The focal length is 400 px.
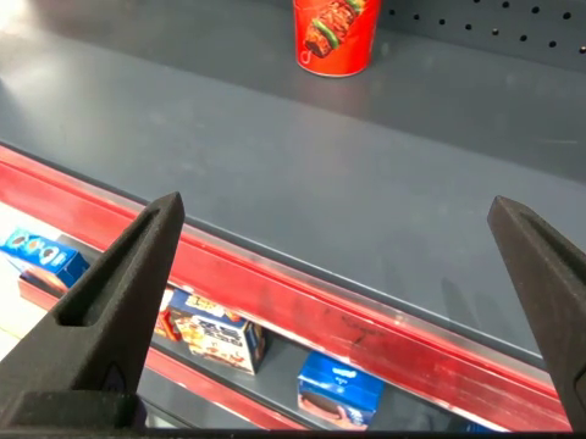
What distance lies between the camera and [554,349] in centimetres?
8.8

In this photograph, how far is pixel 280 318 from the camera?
0.235m

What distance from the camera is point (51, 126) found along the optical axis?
0.967ft

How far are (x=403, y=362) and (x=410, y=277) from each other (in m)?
0.045

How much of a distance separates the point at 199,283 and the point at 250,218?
5.3cm

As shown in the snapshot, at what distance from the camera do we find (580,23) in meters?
0.339

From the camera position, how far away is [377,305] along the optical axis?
0.207 m

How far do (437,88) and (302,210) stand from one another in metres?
0.177

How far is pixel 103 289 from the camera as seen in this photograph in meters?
0.087

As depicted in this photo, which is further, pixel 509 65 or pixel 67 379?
pixel 509 65

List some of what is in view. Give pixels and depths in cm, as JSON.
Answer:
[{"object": "shelf", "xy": [412, 159], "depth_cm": 27.4}]

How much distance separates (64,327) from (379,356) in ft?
0.573

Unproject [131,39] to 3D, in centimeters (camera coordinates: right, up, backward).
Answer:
(-14.8, 16.5, -37.1)

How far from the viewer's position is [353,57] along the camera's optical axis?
329 mm

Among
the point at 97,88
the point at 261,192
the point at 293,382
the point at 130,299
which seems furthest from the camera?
the point at 293,382

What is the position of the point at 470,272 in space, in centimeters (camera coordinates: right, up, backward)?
(9.9, -3.0, -21.7)

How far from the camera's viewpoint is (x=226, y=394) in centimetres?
53.5

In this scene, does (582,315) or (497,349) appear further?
(497,349)
